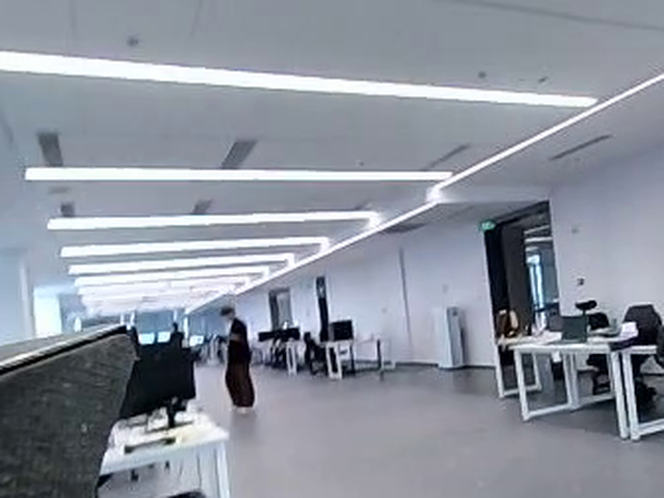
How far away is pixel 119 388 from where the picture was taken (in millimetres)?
104

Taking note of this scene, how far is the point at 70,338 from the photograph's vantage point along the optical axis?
9.1 centimetres

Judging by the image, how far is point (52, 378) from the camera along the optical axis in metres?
0.082

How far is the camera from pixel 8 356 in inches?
3.07
